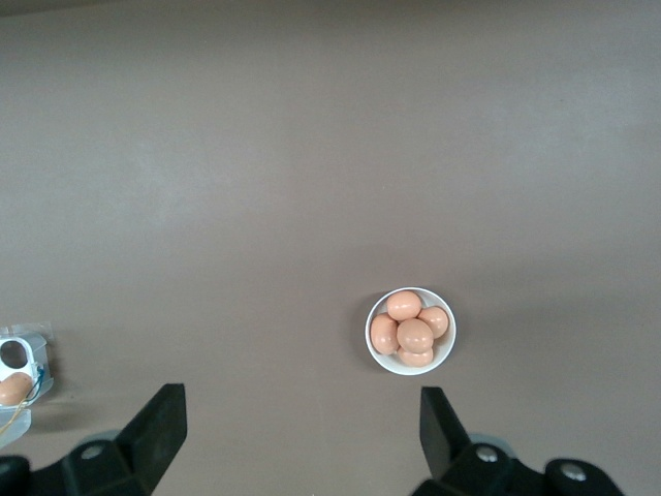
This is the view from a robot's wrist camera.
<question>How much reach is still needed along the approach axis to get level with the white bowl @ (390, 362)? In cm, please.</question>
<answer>35.8 centimeters</answer>
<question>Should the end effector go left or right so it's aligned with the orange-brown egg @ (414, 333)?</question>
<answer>right</answer>
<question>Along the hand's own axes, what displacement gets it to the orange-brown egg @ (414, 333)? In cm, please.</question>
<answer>11.5 centimeters to the right, then 8.2 centimeters down, then 32.4 centimeters forward</answer>
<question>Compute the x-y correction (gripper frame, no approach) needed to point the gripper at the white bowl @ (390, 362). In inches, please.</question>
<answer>3.6 inches to the right, then 5.3 inches down</answer>
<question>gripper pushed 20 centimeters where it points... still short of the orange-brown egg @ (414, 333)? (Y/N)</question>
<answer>Y</answer>
